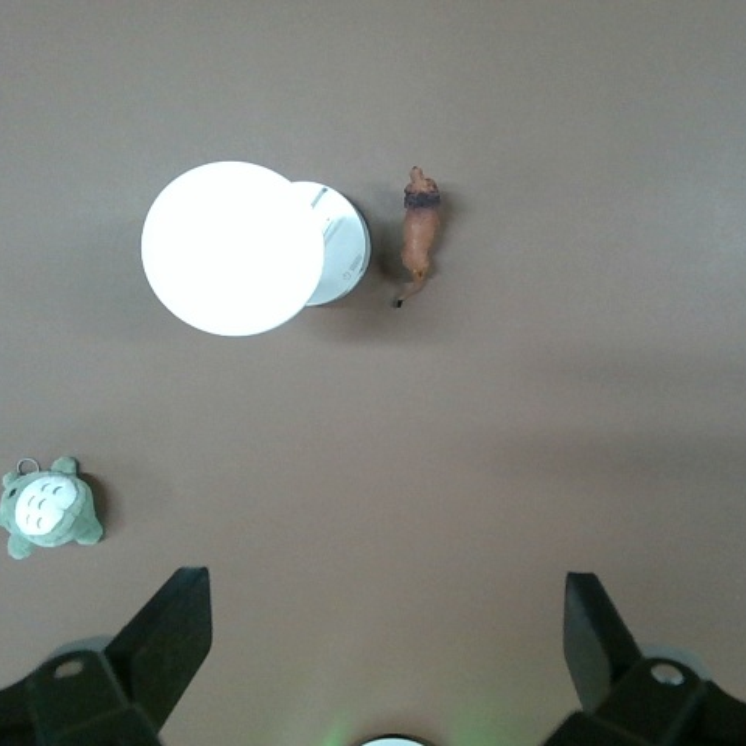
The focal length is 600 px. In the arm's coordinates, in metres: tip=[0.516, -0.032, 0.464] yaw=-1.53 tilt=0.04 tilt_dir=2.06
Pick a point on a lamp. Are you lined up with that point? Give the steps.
Lamp: pixel (233, 249)
Going straight down, the gripper lands at: (433, 391)
Error right in the image ≈ -0.121 m
Error up in the image ≈ 0.123 m
Image right, in the arm's axes = (cos(yaw), sin(yaw)) = (cos(-1.53), sin(-1.53)) = (0.041, -0.999)
Image up, in the arm's axes = (-sin(yaw), cos(yaw)) = (0.999, 0.041)
Move = error right × image right + error up × image up = -0.121 × (0.041, -0.999) + 0.123 × (0.999, 0.041) = (0.118, 0.126) m
New position = tip + move = (0.516, -0.032) + (0.118, 0.126) = (0.634, 0.094) m
Distance to move = √(0.118² + 0.126²) = 0.173 m
Lined up (within 0.02 m)? 0.173 ≥ 0.02, so no
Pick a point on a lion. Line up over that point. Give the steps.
Lion: pixel (421, 233)
Going straight down, the gripper lands at: (433, 391)
Error right in the image ≈ -0.007 m
Error up in the image ≈ 0.152 m
Image right, in the arm's axes = (cos(yaw), sin(yaw)) = (cos(-1.53), sin(-1.53)) = (0.041, -0.999)
Image up, in the arm's axes = (-sin(yaw), cos(yaw)) = (0.999, 0.041)
Move = error right × image right + error up × image up = -0.007 × (0.041, -0.999) + 0.152 × (0.999, 0.041) = (0.152, 0.013) m
New position = tip + move = (0.516, -0.032) + (0.152, 0.013) = (0.668, -0.019) m
Distance to move = √(0.152² + 0.013²) = 0.153 m
Lined up to begin with (within 0.02 m)? 0.153 ≥ 0.02, so no
